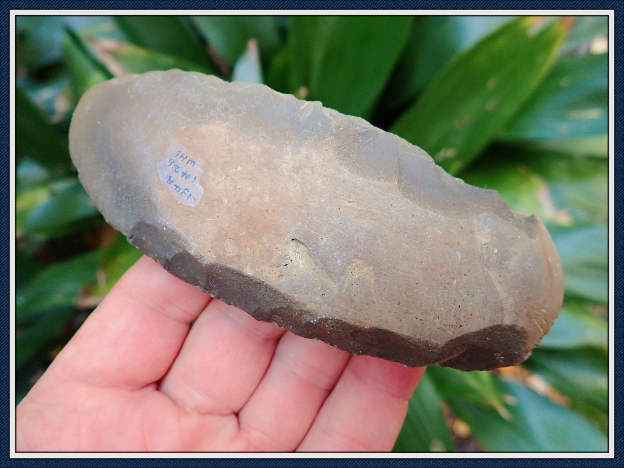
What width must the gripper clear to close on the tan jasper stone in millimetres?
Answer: 59 millimeters
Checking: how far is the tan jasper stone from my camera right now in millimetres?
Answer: 163 millimeters
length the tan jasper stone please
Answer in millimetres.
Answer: 140 millimeters
